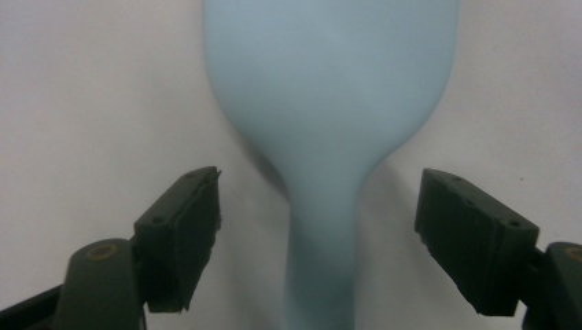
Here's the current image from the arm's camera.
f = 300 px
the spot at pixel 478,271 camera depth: 6.7 centimeters
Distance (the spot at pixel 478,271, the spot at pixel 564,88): 9.9 centimeters
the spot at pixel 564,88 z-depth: 11.8 centimeters
